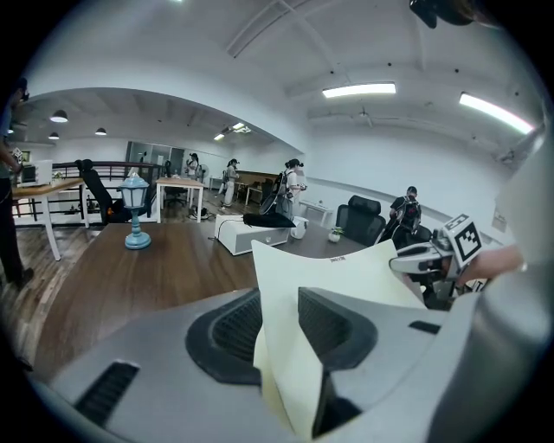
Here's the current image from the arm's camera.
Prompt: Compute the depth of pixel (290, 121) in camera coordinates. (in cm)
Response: 275.0 cm

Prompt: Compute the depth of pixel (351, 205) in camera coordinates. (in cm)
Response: 131.0 cm

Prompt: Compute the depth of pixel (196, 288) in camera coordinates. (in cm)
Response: 21.3 cm

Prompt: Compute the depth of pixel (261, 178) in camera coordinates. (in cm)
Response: 477.0 cm

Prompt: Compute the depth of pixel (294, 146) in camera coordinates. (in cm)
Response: 312.1 cm

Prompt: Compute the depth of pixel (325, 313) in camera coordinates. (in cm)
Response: 7.3 cm

